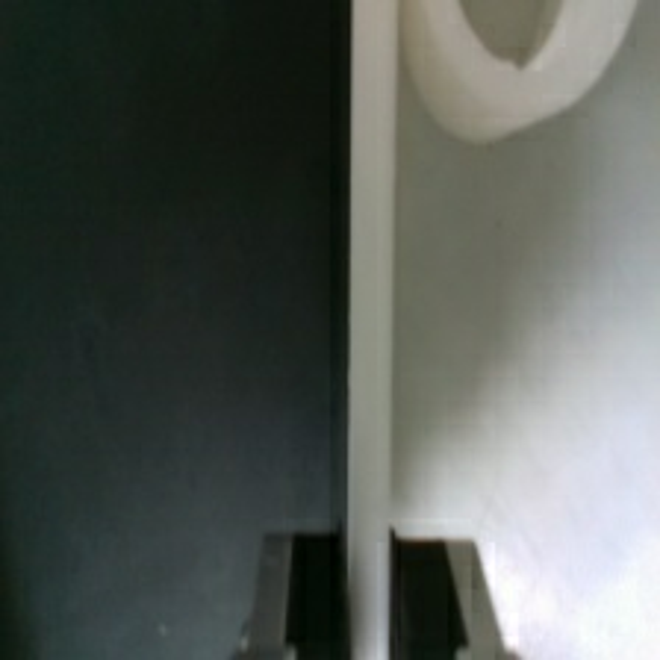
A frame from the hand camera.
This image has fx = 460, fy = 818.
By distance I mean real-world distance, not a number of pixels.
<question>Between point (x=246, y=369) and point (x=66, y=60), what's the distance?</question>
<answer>About 58 millimetres</answer>
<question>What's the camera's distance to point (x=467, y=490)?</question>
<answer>About 89 millimetres</answer>
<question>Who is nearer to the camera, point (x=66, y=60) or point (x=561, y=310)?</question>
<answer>Point (x=561, y=310)</answer>
